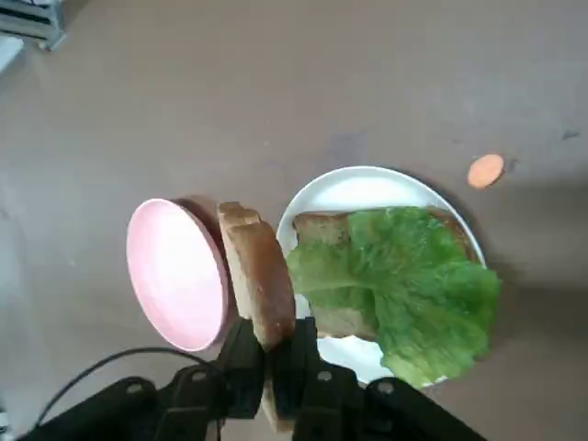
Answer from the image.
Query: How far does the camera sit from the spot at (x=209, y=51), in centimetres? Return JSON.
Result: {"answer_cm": 37.3}
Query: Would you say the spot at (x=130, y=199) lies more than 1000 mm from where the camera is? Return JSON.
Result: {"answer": false}
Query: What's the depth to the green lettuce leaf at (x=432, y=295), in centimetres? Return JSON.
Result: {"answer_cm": 23.6}
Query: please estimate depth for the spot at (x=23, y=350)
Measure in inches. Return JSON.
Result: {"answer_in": 42.0}
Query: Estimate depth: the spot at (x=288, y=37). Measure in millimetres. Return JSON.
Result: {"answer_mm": 312}
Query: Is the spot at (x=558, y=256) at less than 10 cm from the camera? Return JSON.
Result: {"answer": false}
